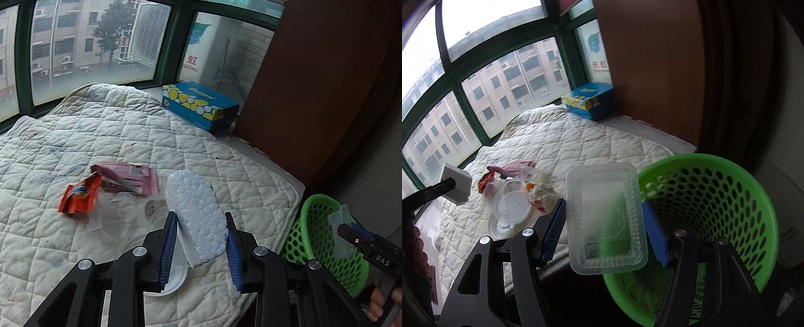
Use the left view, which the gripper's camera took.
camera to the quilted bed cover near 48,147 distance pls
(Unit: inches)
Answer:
13.0
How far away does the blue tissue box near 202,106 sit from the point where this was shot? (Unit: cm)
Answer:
51.7
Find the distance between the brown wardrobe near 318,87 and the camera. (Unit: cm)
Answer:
37.6
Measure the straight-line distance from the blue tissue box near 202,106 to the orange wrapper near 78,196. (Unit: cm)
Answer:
41.0
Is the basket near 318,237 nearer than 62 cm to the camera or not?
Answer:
yes
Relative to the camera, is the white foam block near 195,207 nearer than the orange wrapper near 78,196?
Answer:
yes
